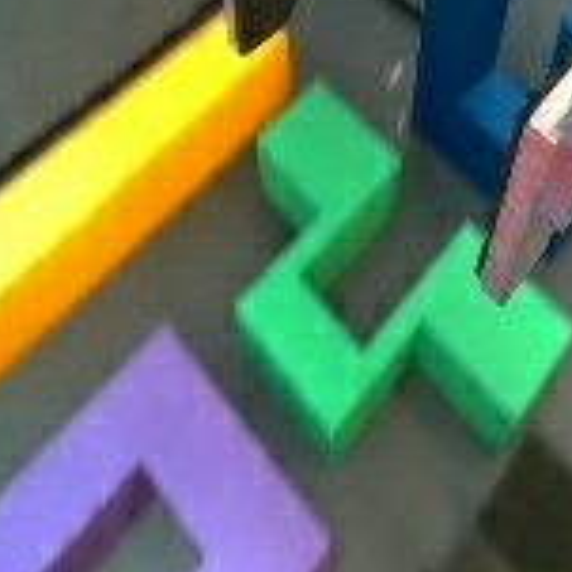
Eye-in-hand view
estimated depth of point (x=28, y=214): 11.0 inches.
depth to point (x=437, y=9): 10.9 inches.
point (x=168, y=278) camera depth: 12.0 inches.
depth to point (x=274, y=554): 8.6 inches.
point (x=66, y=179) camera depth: 11.3 inches.
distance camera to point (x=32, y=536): 9.0 inches.
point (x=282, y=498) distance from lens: 8.9 inches.
